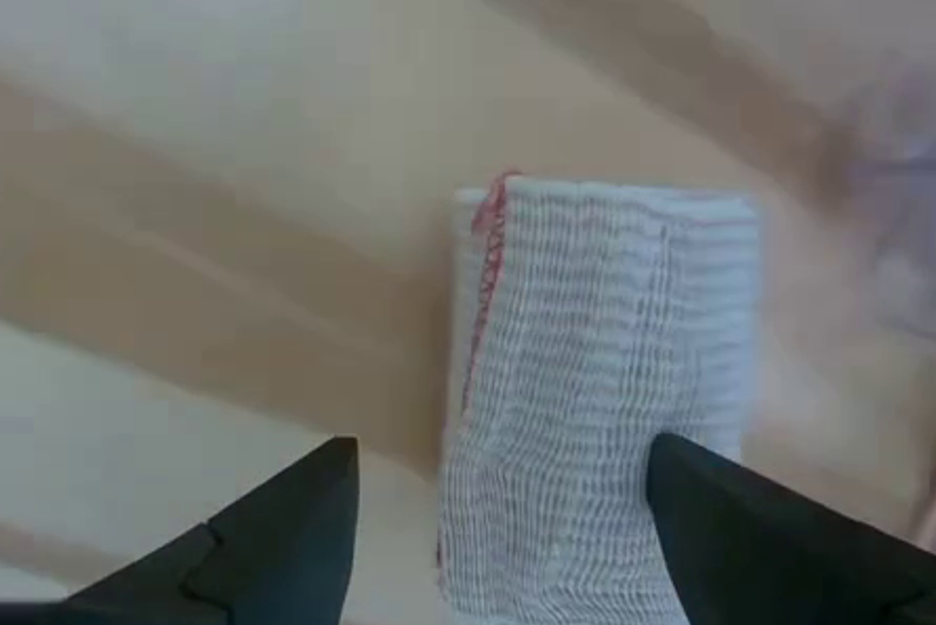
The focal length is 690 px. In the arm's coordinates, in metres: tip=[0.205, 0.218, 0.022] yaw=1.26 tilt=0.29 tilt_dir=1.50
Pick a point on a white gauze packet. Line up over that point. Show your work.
White gauze packet: at (594, 417)
Where the gripper would land: (503, 455)
Gap right in the image: about 0.013 m
Gap up in the image: about 0.007 m
Image right, in the arm's axes = (cos(yaw), sin(yaw)) = (cos(1.26), sin(1.26)) = (0.306, 0.952)
Image up, in the arm's axes = (-sin(yaw), cos(yaw)) = (-0.952, 0.306)
Move = gap right * image right + gap up * image up = 0.013 * (0.306, 0.952) + 0.007 * (-0.952, 0.306) = (-0.003, 0.015) m
Target = tip + move = (0.205, 0.218) + (-0.003, 0.015) = (0.202, 0.233) m
Length of the move = sqrt((-0.003)^2 + 0.015^2) = 0.015 m
Lined up before moving (within 0.02 m)? 0.015 < 0.02, so yes
